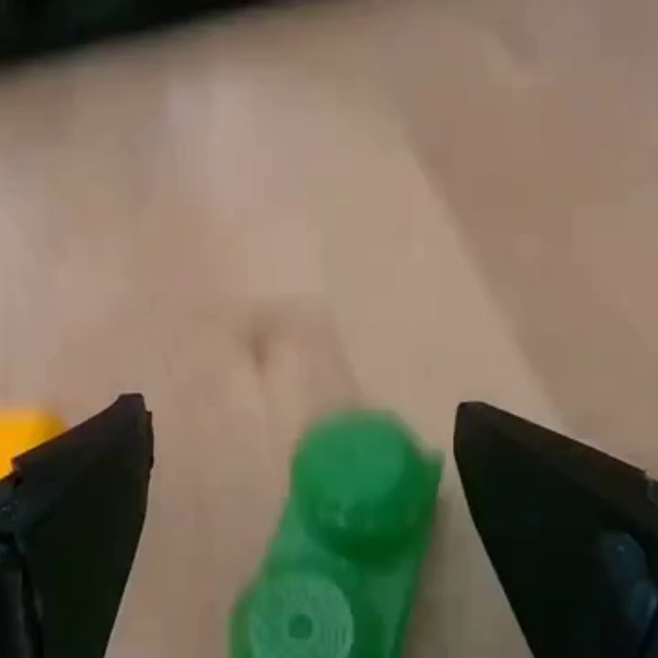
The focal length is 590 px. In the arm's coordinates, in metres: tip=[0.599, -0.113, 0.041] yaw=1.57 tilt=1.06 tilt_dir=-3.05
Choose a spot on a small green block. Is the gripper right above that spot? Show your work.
Small green block: pixel (339, 541)
Spot straight below the gripper: (312, 462)
Gap right in the picture: about 0.004 m
Gap up in the picture: about -0.014 m
Picture right, in the arm's axes = (cos(yaw), sin(yaw)) = (cos(1.57), sin(1.57)) = (0.001, 1.000)
Picture up, in the arm's axes = (-sin(yaw), cos(yaw)) = (-1.000, 0.001)
Move = gap right * picture right + gap up * picture up = 0.004 * (0.001, 1.000) + (-0.014) * (-1.000, 0.001) = (0.014, 0.004) m
New position = tip + move = (0.599, -0.113) + (0.014, 0.004) = (0.613, -0.109) m
Distance to move = sqrt(0.014^2 + 0.004^2) = 0.015 m
Lined up (within 0.02 m)? 0.015 < 0.02, so yes
